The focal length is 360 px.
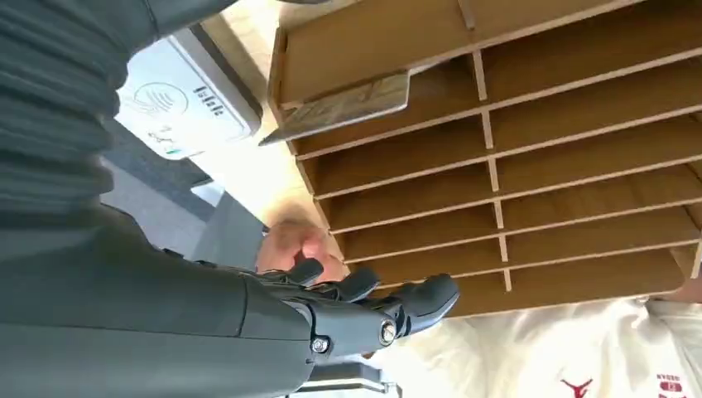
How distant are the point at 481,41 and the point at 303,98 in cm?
8.5

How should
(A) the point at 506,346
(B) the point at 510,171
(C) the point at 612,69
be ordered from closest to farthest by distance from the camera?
(C) the point at 612,69 → (B) the point at 510,171 → (A) the point at 506,346

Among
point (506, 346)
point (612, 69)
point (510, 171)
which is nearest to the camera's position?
point (612, 69)

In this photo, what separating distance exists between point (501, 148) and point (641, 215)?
0.345ft

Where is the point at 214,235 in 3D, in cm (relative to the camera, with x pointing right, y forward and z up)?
(-51.9, 135.9, -12.7)

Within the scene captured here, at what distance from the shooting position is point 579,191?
0.670 feet

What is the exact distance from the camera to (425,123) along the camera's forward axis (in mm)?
176

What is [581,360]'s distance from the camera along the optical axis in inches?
25.45

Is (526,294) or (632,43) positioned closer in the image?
(632,43)

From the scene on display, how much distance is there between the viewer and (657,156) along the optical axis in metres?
0.177

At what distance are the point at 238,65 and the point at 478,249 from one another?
199 mm

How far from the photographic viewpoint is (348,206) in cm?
22.4

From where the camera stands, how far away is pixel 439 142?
0.196 meters

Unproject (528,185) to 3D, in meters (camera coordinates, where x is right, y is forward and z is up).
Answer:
(0.095, 0.191, 0.009)

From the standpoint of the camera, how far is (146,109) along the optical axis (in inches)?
9.03

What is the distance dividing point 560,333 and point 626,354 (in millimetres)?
125

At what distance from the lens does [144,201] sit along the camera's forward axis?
171.2 centimetres

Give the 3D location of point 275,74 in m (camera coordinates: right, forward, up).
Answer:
(-0.041, 0.190, 0.068)

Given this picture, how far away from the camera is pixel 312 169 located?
8.21 inches

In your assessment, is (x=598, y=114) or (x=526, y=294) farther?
(x=526, y=294)

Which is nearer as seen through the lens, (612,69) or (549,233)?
(612,69)

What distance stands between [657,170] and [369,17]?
178 millimetres

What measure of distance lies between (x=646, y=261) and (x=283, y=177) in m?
0.284
